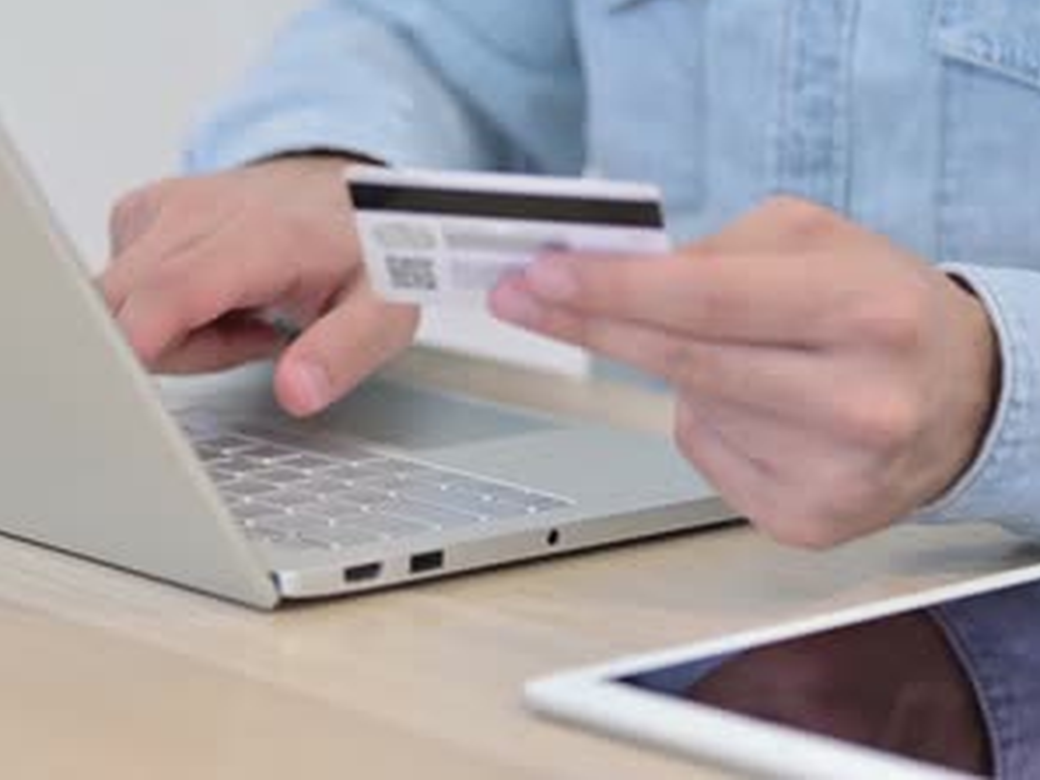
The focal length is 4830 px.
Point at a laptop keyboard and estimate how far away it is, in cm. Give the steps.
Pixel: (344, 487)
Opposite edges: (194, 449), (569, 505)
Apparent size = sqrt((569 - 194)**2 + (505 - 449)**2) = 379 px
Real size ~ 11.4 cm
Distance = focal length * real size / apparent size = 4830 * 11.4 / 379 = 145.3 cm
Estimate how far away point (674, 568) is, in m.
1.42
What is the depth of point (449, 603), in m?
1.38
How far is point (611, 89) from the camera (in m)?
1.87
